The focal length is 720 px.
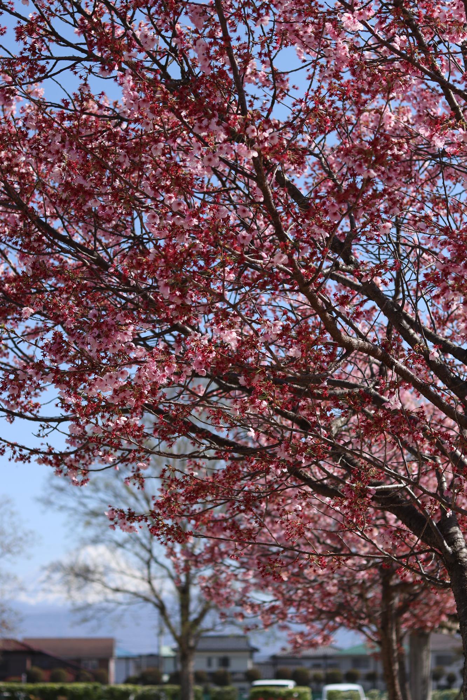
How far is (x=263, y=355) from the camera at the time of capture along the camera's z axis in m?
5.23

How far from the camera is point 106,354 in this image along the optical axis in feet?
18.2

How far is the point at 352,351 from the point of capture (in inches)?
213

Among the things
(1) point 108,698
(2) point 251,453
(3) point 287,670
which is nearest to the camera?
(2) point 251,453

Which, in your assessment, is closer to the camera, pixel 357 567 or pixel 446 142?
pixel 446 142

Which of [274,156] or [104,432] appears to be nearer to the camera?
[274,156]

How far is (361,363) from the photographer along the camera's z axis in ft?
28.7

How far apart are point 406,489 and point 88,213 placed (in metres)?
3.40

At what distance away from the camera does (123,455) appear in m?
6.15

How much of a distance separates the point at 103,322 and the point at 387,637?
7.51 meters

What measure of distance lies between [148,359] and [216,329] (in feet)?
1.82

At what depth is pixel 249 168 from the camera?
21.0 ft

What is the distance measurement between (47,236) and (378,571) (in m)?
7.50

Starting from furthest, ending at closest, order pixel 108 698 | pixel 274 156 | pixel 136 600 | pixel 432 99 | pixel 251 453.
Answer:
1. pixel 108 698
2. pixel 136 600
3. pixel 432 99
4. pixel 251 453
5. pixel 274 156

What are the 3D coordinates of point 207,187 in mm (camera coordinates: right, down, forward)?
(-220, -1381, 6086)

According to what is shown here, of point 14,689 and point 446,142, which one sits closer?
point 446,142

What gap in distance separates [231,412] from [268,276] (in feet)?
4.24

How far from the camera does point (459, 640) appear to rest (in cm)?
2923

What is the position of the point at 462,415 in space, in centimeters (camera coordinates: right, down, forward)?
(169, 49, 529)

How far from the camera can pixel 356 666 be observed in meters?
53.2

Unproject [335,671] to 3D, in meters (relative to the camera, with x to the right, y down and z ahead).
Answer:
(6.15, 19.44, 43.38)

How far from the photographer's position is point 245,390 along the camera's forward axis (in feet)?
19.5

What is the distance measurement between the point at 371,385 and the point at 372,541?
52.8 inches
